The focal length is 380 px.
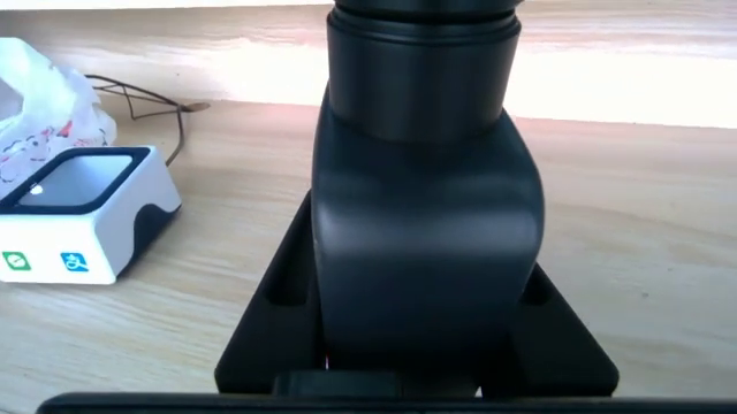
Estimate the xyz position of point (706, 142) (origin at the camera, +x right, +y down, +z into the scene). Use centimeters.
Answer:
(36.2, -6.7, 39.3)

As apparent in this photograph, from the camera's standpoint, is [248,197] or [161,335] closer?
[161,335]

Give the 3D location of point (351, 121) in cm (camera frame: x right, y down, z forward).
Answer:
(-0.3, -1.4, 6.5)

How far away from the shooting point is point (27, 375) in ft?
0.712

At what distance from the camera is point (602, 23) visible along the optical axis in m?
0.385

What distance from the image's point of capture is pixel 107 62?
650 mm

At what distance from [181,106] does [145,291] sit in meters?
0.408

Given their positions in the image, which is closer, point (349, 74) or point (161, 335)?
point (349, 74)

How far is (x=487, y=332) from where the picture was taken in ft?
0.231

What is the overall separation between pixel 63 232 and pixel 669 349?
0.379 m

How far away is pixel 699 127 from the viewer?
0.418m

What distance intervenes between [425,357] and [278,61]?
1.769 ft

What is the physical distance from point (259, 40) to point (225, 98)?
122mm

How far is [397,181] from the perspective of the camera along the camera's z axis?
0.058m

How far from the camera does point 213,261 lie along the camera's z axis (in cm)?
28.8

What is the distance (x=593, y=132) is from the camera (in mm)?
422

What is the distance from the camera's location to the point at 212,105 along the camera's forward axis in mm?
585

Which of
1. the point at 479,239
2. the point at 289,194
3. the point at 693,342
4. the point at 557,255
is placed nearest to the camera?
the point at 479,239

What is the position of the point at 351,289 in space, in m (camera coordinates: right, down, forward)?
(-0.002, 0.014, 0.063)

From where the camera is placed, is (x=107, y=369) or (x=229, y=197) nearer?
(x=107, y=369)

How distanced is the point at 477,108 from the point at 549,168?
0.348 meters

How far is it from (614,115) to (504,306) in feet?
1.537

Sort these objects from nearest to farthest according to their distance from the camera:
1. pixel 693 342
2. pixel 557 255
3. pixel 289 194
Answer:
pixel 693 342 < pixel 557 255 < pixel 289 194
